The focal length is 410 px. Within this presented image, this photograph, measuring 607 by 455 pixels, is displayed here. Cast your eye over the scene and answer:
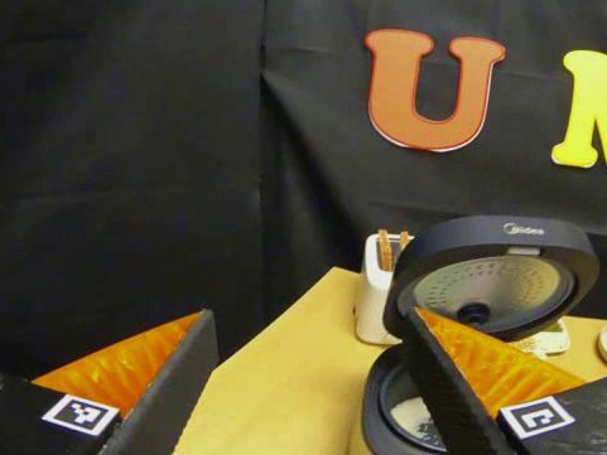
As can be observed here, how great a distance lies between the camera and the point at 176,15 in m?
0.677

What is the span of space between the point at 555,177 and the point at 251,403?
30.85 inches

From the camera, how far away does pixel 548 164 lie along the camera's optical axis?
0.762m

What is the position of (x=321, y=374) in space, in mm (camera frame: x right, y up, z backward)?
(25, -276, -618)

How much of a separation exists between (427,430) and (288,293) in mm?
741

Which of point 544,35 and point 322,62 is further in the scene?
point 322,62

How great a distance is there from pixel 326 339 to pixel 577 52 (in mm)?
845

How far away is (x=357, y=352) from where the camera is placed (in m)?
0.679

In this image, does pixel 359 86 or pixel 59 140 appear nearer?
pixel 59 140

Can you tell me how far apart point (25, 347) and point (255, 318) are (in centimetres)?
68.4

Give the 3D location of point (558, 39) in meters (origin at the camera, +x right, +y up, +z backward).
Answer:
(0.560, 0.433, -0.652)

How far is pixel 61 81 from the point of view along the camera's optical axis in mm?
562

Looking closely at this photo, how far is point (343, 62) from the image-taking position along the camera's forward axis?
33.80 inches

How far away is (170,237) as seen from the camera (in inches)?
34.62

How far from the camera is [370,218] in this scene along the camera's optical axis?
0.960 metres

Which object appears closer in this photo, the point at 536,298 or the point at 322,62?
the point at 536,298

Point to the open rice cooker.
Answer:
[405, 431]

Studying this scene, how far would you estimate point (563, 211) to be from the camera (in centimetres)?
77.7
